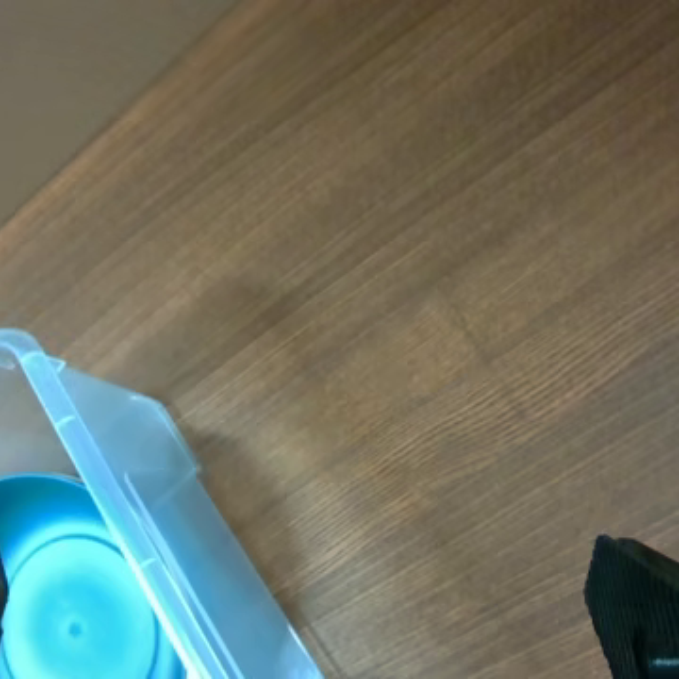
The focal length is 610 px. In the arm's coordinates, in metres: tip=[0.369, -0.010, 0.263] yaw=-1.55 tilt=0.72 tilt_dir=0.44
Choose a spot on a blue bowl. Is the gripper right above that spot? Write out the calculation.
Blue bowl: at (80, 621)
Spot straight below the gripper: (474, 498)
Gap right in the picture ≈ -0.240 m
Gap up in the picture ≈ -0.078 m
Picture right, in the arm's axes = (cos(yaw), sin(yaw)) = (cos(-1.55), sin(-1.55)) = (0.021, -1.000)
Picture up, in the arm's axes = (-sin(yaw), cos(yaw)) = (1.000, 0.021)
Move = gap right · picture right + gap up · picture up = -0.240 · (0.021, -1.000) + (-0.078) · (1.000, 0.021) = (-0.083, 0.238) m
Goal = tip + move = (0.369, -0.010) + (-0.083, 0.238) = (0.286, 0.228) m
Length of the move = √((-0.083)² + 0.238²) = 0.252 m
Lined up (within 0.02 m)? 0.252 ≥ 0.02, so no
